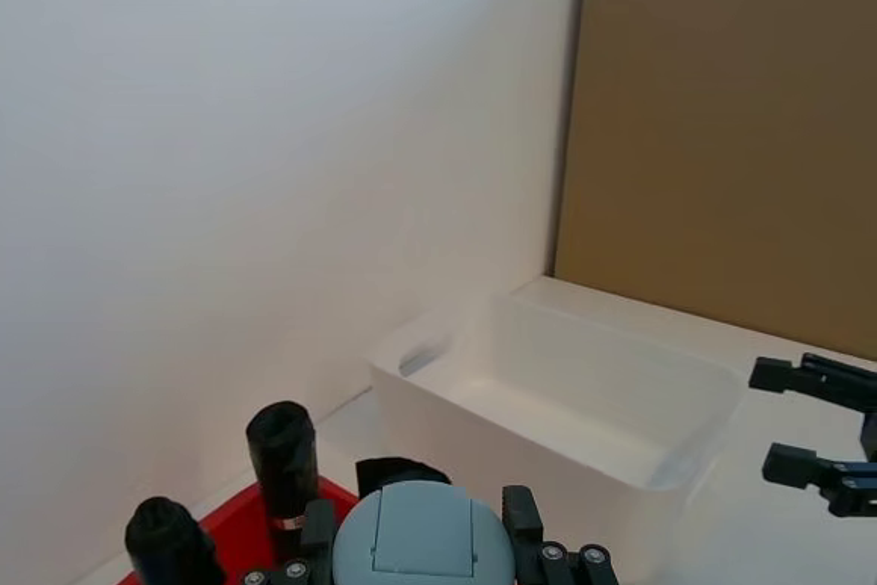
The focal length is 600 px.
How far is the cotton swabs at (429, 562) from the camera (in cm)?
15.9
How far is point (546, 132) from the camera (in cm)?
87.7
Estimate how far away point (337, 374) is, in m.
0.664
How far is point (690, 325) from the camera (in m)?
0.827
